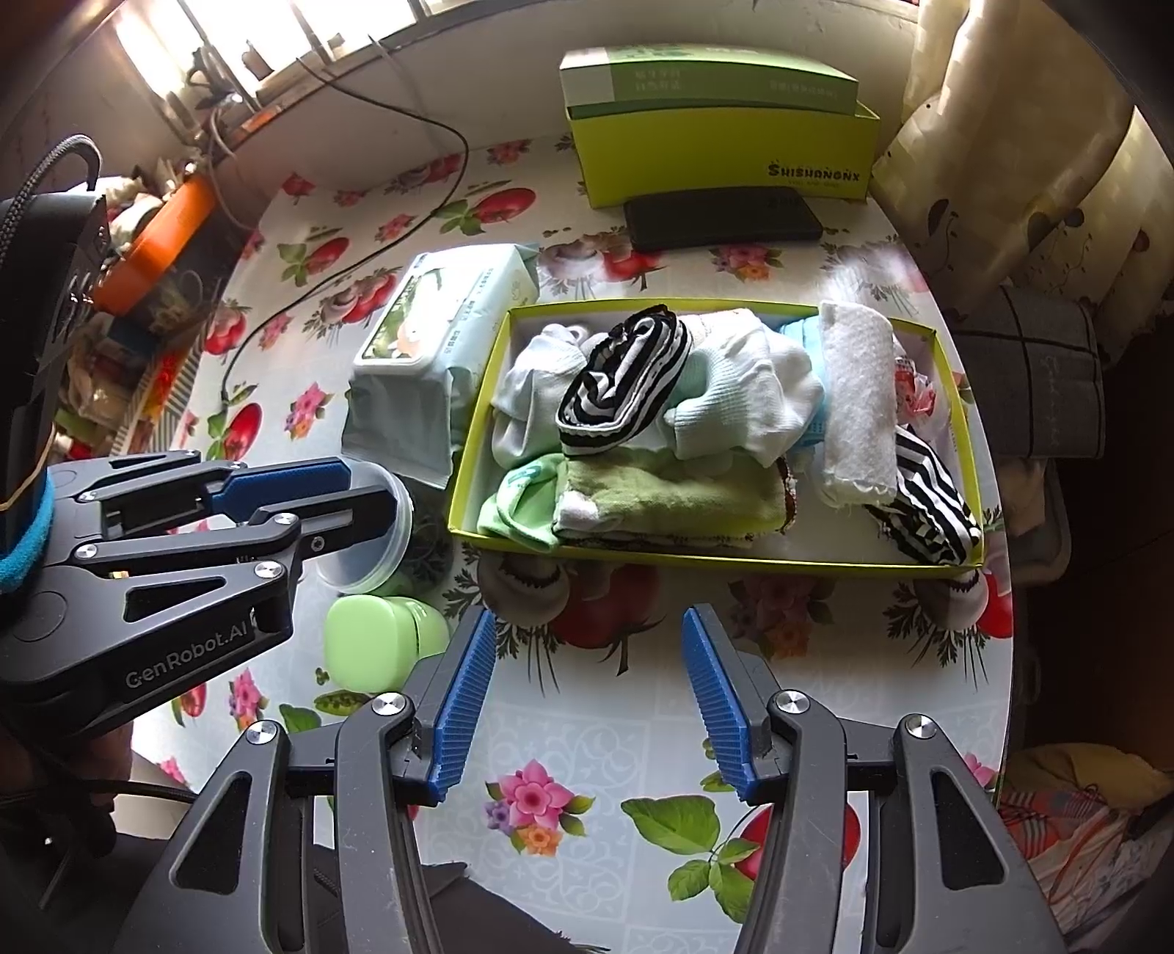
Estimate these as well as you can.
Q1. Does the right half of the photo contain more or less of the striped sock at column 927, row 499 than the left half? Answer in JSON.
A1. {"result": "more"}

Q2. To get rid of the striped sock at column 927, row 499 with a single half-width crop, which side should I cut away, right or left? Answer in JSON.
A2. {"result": "right"}

